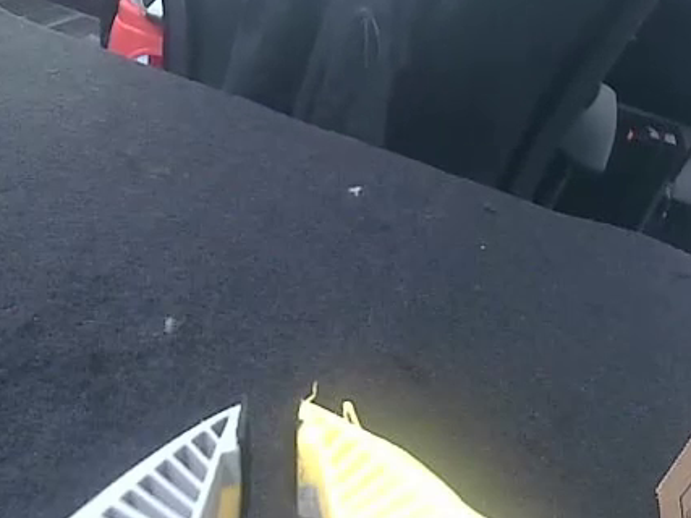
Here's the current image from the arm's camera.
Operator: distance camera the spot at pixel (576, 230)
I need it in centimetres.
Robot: 49.3 centimetres
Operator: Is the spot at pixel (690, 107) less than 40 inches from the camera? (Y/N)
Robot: N
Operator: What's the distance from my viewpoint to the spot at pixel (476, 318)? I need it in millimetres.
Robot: 396 millimetres
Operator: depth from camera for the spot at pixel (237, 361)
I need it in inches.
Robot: 13.1 inches
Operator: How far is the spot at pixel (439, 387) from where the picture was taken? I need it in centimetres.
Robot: 34.7 centimetres
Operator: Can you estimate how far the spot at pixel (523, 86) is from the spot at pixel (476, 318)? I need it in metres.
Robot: 0.331 metres
